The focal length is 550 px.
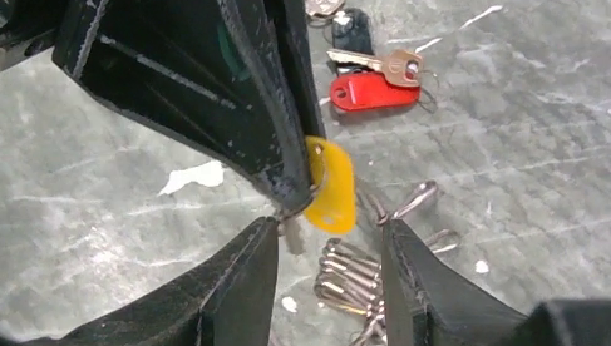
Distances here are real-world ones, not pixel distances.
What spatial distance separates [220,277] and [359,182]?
7.21 inches

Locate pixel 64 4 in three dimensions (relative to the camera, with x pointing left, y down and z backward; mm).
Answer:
(67, -47, -156)

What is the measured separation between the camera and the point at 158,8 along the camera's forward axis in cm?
15.4

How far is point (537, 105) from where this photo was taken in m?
0.279

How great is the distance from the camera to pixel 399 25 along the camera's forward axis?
30.3 centimetres

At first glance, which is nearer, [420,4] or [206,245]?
[206,245]

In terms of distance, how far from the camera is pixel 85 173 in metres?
0.299

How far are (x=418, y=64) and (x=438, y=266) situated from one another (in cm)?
20.8

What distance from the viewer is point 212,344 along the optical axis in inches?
3.17

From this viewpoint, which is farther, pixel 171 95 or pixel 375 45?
pixel 375 45

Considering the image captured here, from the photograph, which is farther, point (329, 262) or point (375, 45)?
point (375, 45)

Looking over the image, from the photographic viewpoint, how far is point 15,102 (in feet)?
1.044

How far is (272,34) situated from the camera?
0.153m

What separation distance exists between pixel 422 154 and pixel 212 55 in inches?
5.93

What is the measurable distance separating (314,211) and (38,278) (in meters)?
0.172

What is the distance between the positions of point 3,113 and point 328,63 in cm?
18.4

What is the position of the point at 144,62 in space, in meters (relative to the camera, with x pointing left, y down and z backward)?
(0.045, -0.031, -0.157)

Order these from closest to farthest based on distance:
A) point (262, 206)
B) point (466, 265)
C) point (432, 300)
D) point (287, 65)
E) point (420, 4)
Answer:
point (432, 300), point (287, 65), point (466, 265), point (262, 206), point (420, 4)

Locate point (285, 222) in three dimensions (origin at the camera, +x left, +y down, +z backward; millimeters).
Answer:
(10, 25, -277)

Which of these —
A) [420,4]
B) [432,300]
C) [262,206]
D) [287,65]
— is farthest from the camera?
[420,4]

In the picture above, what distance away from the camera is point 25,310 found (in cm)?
28.2

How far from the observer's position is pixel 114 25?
151mm

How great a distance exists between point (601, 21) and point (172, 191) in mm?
252
